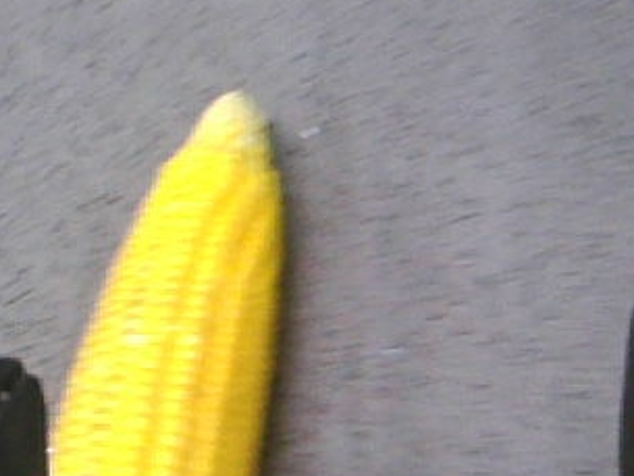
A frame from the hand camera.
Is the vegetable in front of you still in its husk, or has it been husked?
It has been husked, leaving its yellow kernels exposed.
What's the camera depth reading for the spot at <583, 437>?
0.289m.
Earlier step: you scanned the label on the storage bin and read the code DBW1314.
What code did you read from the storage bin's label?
It was DBW1314.
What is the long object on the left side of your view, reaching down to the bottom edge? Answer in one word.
Corn
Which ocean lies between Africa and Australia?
The Indian Ocean lies between Africa and Australia.
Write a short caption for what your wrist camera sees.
A bright yellow ear of corn lies on a grey surface.
